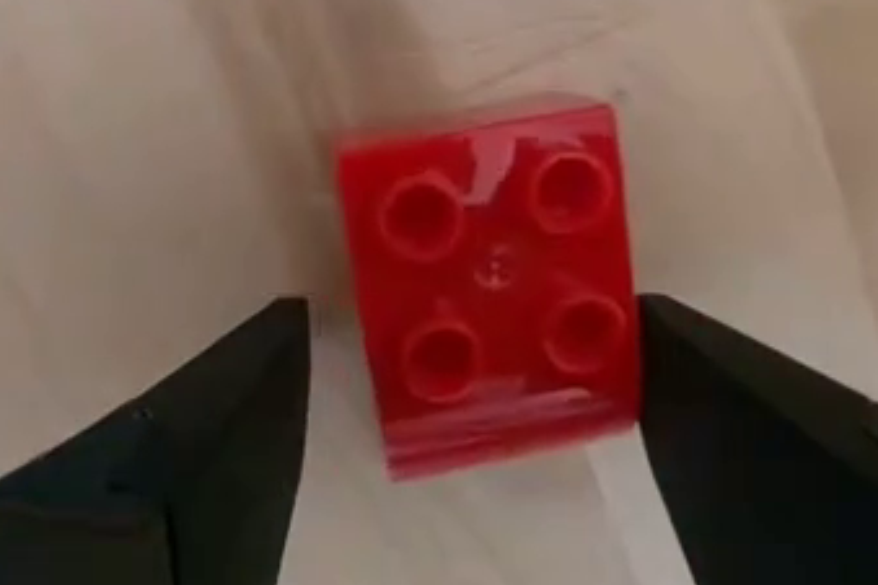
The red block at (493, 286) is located 1.6 centimeters from the end effector's fingertips.
